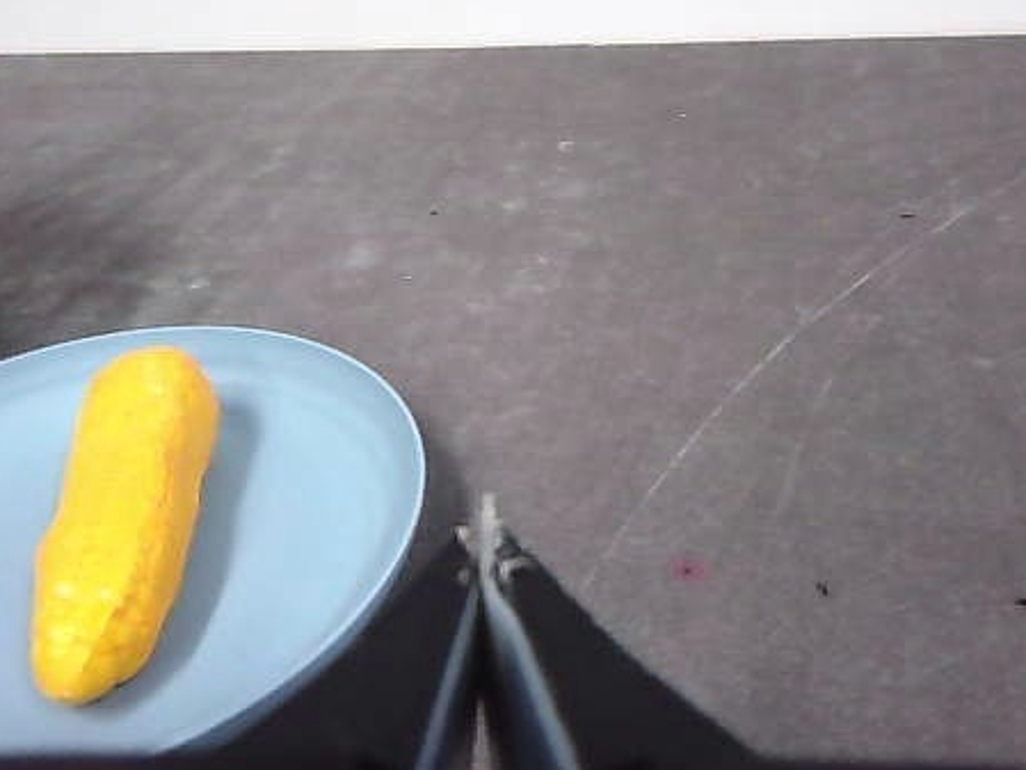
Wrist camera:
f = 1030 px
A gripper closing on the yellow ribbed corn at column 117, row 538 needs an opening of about four centimetres.
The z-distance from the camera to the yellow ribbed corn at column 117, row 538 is twenty-seven centimetres.
